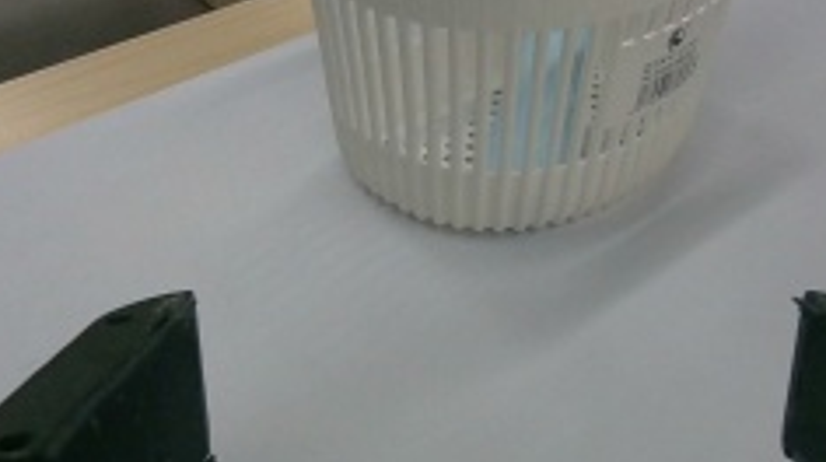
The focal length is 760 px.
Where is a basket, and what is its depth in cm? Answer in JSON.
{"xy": [537, 71], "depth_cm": 22.1}
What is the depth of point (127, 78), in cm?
40.2
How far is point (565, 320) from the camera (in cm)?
25.4
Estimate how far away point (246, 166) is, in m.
0.315
